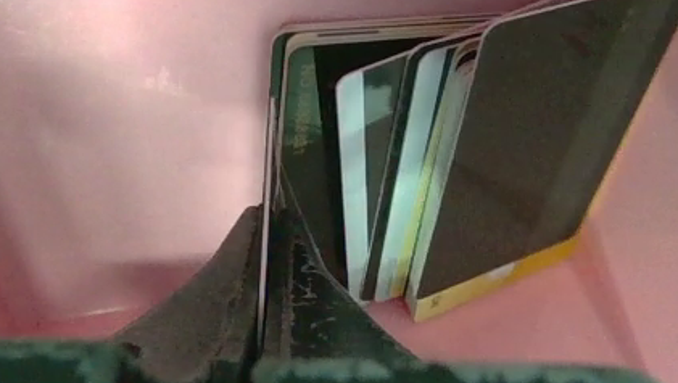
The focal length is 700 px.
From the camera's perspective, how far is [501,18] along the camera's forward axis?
0.14 metres

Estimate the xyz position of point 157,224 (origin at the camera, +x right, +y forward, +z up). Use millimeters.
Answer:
(-45, 171, -8)

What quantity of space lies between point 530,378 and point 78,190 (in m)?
0.14

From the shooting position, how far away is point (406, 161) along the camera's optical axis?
0.16 m

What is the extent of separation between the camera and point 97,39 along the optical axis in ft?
0.43

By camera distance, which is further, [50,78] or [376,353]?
[50,78]

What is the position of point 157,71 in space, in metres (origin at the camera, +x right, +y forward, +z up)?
(-0.037, 0.139, 0.025)

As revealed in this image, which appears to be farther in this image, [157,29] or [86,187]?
[86,187]

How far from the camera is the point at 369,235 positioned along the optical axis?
0.18 metres

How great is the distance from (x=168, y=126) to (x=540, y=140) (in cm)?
8.7

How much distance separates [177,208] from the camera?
16.9cm

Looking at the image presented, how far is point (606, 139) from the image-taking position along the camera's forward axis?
0.577ft

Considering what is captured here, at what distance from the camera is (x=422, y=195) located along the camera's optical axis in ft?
0.55

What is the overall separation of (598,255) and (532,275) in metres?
0.02

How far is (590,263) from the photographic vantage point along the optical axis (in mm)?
202

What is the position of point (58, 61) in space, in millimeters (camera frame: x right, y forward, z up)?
(-55, 133, 26)

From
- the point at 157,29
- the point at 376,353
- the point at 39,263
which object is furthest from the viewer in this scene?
the point at 39,263

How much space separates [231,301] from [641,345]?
0.13 meters

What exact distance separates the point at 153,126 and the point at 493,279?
0.11 m

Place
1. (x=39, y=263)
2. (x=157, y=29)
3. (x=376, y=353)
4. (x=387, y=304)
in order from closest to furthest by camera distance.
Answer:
(x=376, y=353)
(x=157, y=29)
(x=39, y=263)
(x=387, y=304)

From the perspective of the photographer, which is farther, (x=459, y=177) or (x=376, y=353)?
(x=459, y=177)

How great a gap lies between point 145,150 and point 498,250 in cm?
9.8

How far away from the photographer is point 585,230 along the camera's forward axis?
20.1 cm
